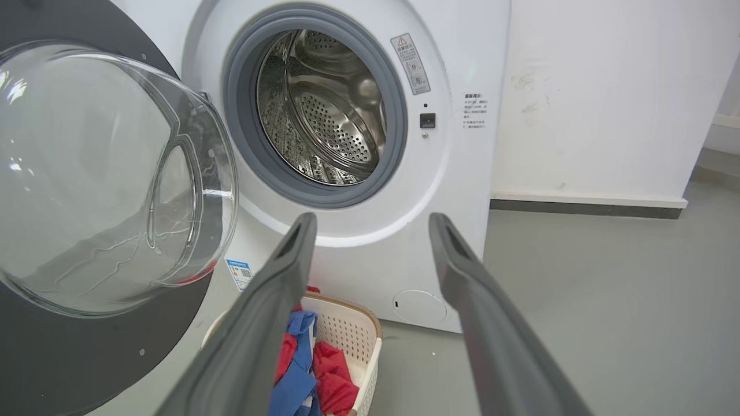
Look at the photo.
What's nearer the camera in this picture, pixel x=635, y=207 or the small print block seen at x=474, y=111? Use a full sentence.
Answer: Of pixel x=635, y=207 and the small print block seen at x=474, y=111, the one in front from the camera's view is the small print block seen at x=474, y=111.
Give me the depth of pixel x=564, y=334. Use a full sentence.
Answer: From where the picture was taken, pixel x=564, y=334 is about 61.4 cm away.
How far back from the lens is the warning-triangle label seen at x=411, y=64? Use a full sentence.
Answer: The distance between the lens and the warning-triangle label seen at x=411, y=64 is 39.9 cm.
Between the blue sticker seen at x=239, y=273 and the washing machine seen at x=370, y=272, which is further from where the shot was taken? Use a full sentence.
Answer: Comparing the washing machine seen at x=370, y=272 with the blue sticker seen at x=239, y=273, the object at greater depth is the blue sticker.
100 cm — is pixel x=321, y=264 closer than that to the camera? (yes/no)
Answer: Yes.
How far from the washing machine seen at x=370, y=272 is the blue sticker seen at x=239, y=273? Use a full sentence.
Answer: Going straight from the blue sticker seen at x=239, y=273 to the washing machine seen at x=370, y=272 covers 37.5 cm.
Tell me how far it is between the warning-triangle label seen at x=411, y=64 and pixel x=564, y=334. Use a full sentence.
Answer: The 3D distance between the warning-triangle label seen at x=411, y=64 and pixel x=564, y=334 comes to 64.7 cm.
